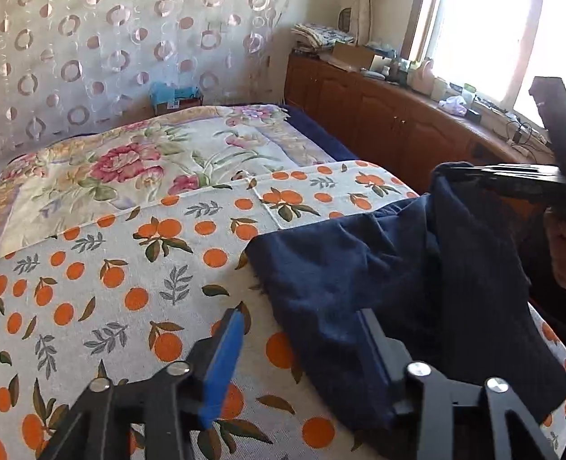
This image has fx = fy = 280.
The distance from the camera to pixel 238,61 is 164.8 cm.
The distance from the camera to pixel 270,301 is 19.6 cm.
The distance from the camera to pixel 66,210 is 61.3 cm.
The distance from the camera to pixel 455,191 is 20.5 cm.
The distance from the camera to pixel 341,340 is 15.9 cm.
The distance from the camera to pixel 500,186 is 18.2 cm.
